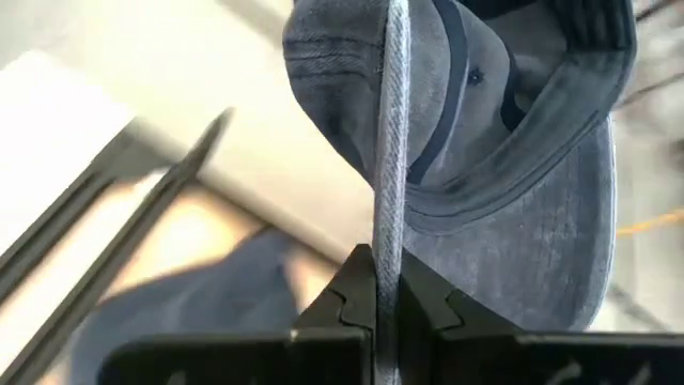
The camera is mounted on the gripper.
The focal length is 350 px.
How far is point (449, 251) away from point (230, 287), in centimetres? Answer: 26.4cm.
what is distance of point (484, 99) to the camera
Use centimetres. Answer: 15.5cm.
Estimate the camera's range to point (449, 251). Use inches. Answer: 6.4in.
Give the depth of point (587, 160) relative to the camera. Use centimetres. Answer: 15.7cm.
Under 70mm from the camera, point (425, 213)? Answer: No.
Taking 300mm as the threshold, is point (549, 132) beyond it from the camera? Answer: No.
